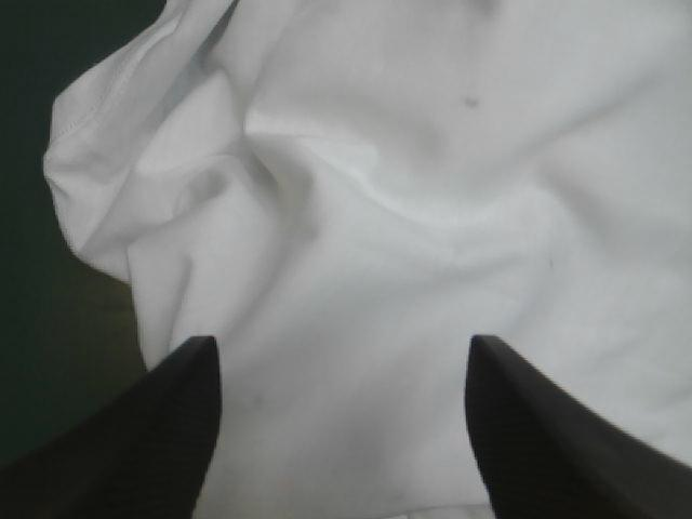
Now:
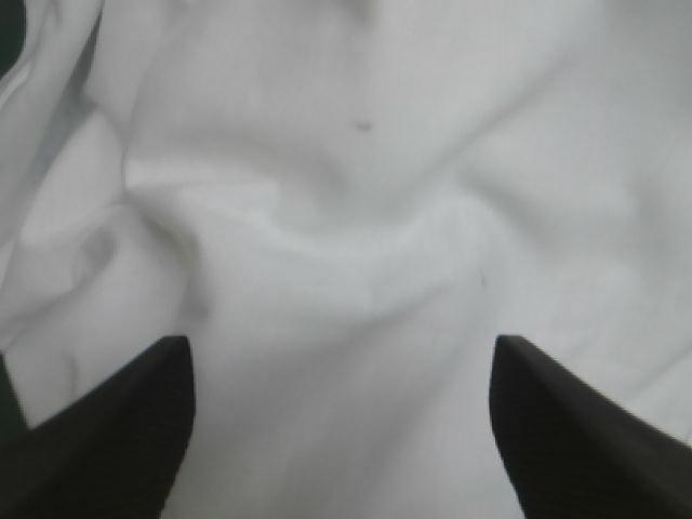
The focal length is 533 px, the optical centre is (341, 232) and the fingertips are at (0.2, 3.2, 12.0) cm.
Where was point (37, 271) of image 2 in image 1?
[145, 199]
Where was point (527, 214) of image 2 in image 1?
[591, 214]
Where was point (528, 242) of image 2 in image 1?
[589, 239]
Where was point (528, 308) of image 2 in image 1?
[583, 298]
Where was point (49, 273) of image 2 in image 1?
[155, 201]
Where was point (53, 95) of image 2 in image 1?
[191, 49]
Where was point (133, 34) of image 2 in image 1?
[268, 8]
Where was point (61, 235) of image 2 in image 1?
[171, 171]
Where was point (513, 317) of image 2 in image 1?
[567, 303]
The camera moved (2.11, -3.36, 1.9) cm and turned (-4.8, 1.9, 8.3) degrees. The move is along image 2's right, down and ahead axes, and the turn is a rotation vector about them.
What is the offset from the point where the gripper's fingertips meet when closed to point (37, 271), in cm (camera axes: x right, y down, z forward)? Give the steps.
Same point in image 1: (145, 199)
Lens distortion: small
Without the rotation = (145, 199) rotated by (4.8, -1.9, -8.3) degrees = (117, 184)
Disparity in y = 184 - 271 = -87 px
Pixels from centre = 184 - 232 = -48 px
Depth = (focal length * move down - pixels from centre * move ahead) / disparity = (533 * (-3.36) - (-48) * 1.9) / (-87) = (-1790.88 - (-91.2)) / (-87) = -1699.68 / (-87) = 19.5 cm
Right of the camera = (x - centre x) * depth / focal length = (37 - 341) * 19.5 / 533 = -11.1 cm
Down from the camera = (y - centre y) * depth / focal length = (271 - 232) * 19.5 / 533 = 1.4 cm
Offset = (right, down, depth) - fingertips = (-11.1, 1.4, 19.5) - (0.2, 3.2, 12.0) = (-11.3, -1.8, 7.5) cm
Between the fingers? no
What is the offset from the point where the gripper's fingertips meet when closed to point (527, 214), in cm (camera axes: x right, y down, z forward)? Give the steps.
Same point in image 1: (591, 214)
Lens distortion: small
Without the rotation = (591, 214) rotated by (4.8, -1.9, -8.3) degrees = (564, 135)
Disparity in y = 135 - 214 = -79 px
Pixels from centre = 135 - 232 = -97 px
Depth = (focal length * move down - pixels from centre * move ahead) / disparity = (533 * (-3.36) - (-97) * 1.9) / (-79) = (-1790.88 - (-184.3)) / (-79) = -1606.58 / (-79) = 20.3 cm
Right of the camera = (x - centre x) * depth / focal length = (527 - 341) * 20.3 / 533 = 7.1 cm
Down from the camera = (y - centre y) * depth / focal length = (214 - 232) * 20.3 / 533 = -0.7 cm
Offset = (right, down, depth) - fingertips = (7.1, -0.7, 20.3) - (0.2, 3.2, 12.0) = (6.9, -3.9, 8.3) cm
Between the fingers? no
